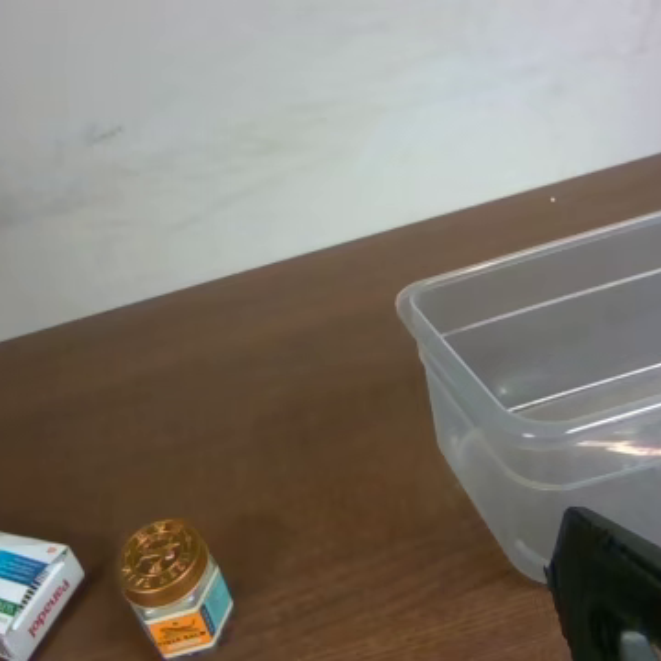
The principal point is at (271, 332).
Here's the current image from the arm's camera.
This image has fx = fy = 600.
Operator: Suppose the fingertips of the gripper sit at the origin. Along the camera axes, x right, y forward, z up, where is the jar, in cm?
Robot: [-4.1, 15.7, -7.0]
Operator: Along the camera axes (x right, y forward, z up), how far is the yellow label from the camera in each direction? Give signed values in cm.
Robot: [-4.0, 26.3, -13.4]
